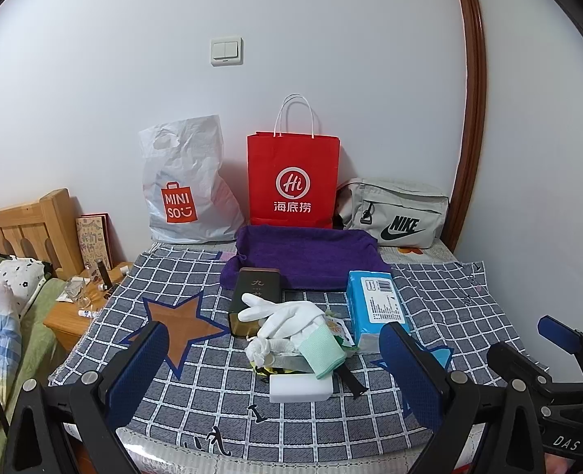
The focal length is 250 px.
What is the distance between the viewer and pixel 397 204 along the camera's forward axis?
65.3 centimetres

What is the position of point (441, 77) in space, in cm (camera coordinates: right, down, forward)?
(50.0, -52.7, 59.4)

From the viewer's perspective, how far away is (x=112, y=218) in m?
0.757

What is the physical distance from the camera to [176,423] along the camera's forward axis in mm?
234

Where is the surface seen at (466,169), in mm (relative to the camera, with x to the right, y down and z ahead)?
(616, -243, 705)

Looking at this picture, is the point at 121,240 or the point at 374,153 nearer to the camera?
the point at 374,153

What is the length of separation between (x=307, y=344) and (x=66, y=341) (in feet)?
2.586

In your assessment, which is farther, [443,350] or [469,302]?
[469,302]

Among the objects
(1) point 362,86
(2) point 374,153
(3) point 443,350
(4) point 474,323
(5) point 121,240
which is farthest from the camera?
(5) point 121,240

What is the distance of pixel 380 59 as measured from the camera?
1.891 ft

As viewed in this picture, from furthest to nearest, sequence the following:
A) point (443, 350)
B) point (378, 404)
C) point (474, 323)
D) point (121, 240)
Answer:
1. point (121, 240)
2. point (474, 323)
3. point (443, 350)
4. point (378, 404)

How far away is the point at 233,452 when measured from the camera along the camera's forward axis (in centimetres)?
21.3

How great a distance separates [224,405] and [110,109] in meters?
0.870

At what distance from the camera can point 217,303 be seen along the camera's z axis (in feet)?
1.456

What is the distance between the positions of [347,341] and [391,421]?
14.6 cm

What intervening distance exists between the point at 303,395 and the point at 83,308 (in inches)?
29.27

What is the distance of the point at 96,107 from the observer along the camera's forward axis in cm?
56.5

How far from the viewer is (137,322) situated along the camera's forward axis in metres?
0.378

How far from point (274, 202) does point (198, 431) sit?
0.543 meters

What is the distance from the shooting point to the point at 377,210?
65.9cm

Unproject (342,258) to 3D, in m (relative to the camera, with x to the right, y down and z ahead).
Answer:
(0.127, 0.053, 0.616)

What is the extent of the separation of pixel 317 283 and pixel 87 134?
882mm
